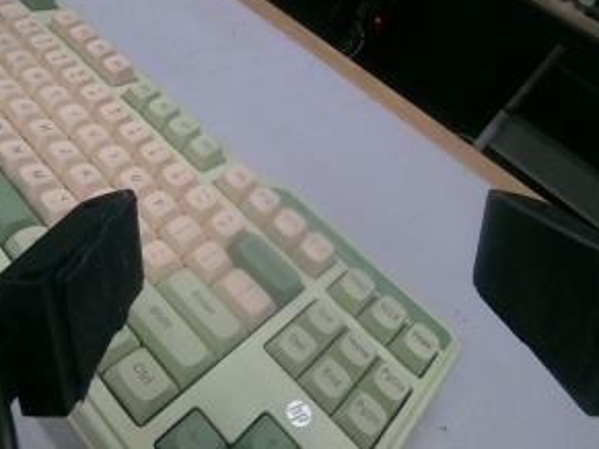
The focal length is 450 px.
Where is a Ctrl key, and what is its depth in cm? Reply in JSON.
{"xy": [141, 386], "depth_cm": 15.7}
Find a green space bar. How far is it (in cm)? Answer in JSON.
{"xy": [5, 215], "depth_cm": 18.7}
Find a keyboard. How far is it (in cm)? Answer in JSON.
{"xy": [278, 351], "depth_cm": 18.6}
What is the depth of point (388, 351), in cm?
20.4
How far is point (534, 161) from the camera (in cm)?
153.0
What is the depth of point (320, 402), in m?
0.179
